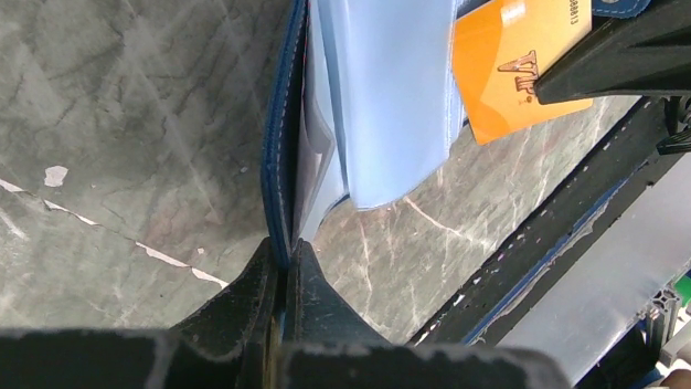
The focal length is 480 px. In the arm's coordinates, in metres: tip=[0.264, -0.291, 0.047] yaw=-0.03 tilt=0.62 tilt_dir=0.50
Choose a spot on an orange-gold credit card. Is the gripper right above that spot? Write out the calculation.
Orange-gold credit card: pixel (521, 46)
Where the gripper would land: (240, 191)
Error right in the picture ≈ 0.115 m
Error up in the picture ≈ 0.041 m
Picture right, in the arm's axes = (cos(yaw), sin(yaw)) = (cos(-0.03), sin(-0.03)) = (1.000, -0.030)
Picture up, in the arm's axes = (-sin(yaw), cos(yaw)) = (0.030, 1.000)
Move = error right × picture right + error up × picture up = 0.115 × (1.000, -0.030) + 0.041 × (0.030, 1.000) = (0.116, 0.038) m
New position = tip + move = (0.264, -0.291) + (0.116, 0.038) = (0.380, -0.253) m
Distance to move = √(0.116² + 0.038²) = 0.122 m
Lined up (within 0.02 m)? 0.122 ≥ 0.02, so no
